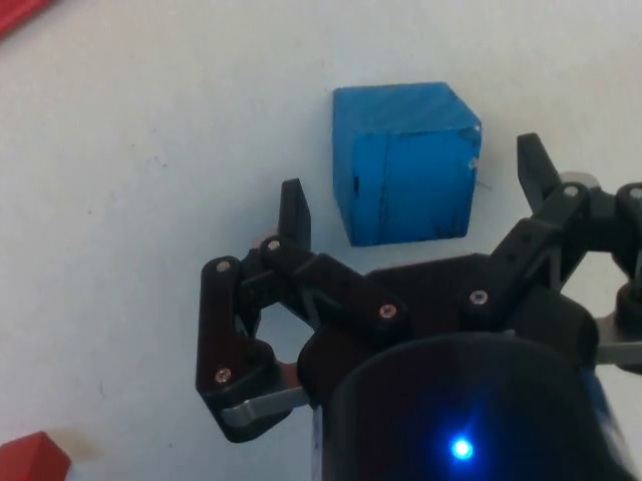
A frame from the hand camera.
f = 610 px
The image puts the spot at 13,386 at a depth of 326 millimetres.
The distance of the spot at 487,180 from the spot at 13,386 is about 266 millimetres.
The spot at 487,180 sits 290 millimetres from the camera.
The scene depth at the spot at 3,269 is 285 millimetres.
